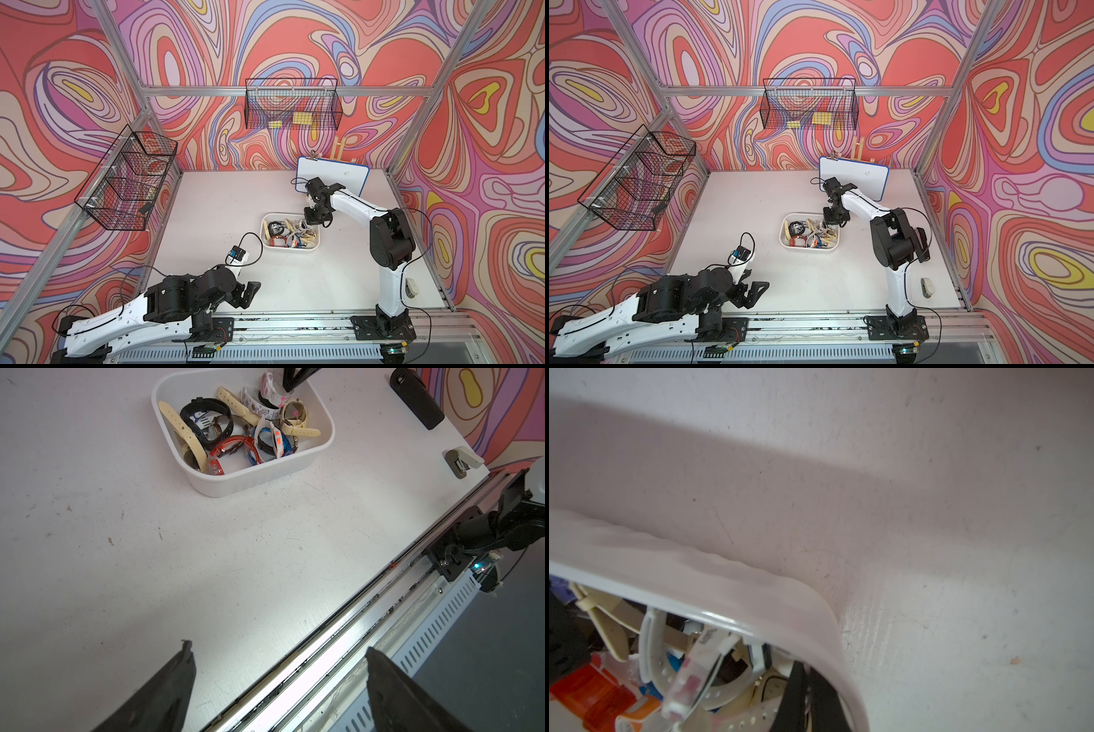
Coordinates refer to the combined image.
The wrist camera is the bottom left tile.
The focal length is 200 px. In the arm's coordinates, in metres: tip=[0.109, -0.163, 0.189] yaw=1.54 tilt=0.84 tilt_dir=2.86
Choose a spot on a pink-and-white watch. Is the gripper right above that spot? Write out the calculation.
Pink-and-white watch: pixel (268, 383)
Where the gripper would land: (241, 638)
Gap right in the picture ≈ 0.017 m
Gap up in the picture ≈ 0.346 m
Picture right, in the arm's axes = (cos(yaw), sin(yaw)) = (cos(1.54), sin(1.54)) = (0.031, 1.000)
Picture up, in the arm's axes = (-sin(yaw), cos(yaw)) = (-1.000, 0.031)
Move = gap right · picture right + gap up · picture up = 0.017 · (0.031, 1.000) + 0.346 · (-1.000, 0.031) = (-0.345, 0.028) m
Target = tip + move = (0.109, -0.163) + (-0.345, 0.028) = (-0.236, -0.135) m
Distance to move = √((-0.345)² + 0.028²) = 0.346 m
Lined up (within 0.02 m)? 0.346 ≥ 0.02, so no
